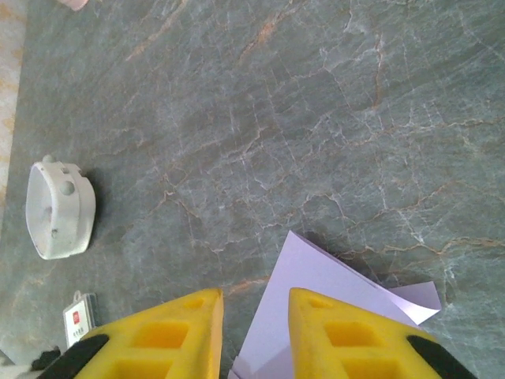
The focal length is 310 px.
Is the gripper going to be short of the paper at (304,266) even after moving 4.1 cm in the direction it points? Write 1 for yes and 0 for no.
1
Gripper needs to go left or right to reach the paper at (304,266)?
right
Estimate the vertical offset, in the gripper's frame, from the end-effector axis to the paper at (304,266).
down 4.8 cm
